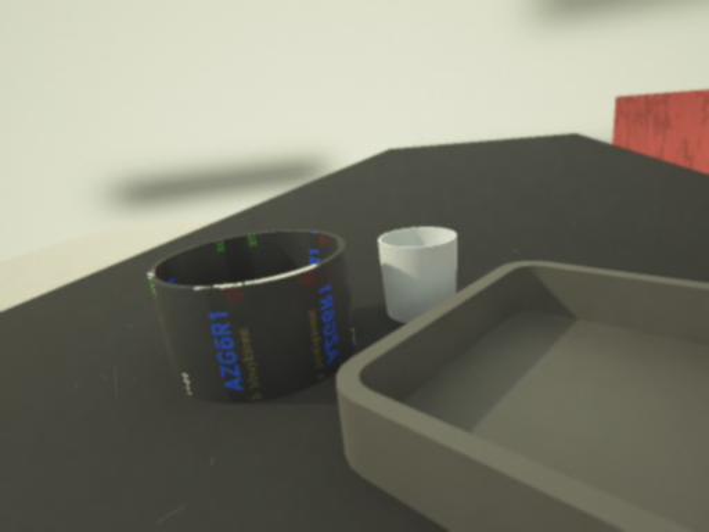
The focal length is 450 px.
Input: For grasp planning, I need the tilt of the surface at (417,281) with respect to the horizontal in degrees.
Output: approximately 88 deg
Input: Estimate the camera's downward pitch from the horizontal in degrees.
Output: approximately 18 deg
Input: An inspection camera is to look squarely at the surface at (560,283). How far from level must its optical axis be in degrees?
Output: approximately 0 deg
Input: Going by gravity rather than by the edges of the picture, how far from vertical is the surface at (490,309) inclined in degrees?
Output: approximately 0 deg
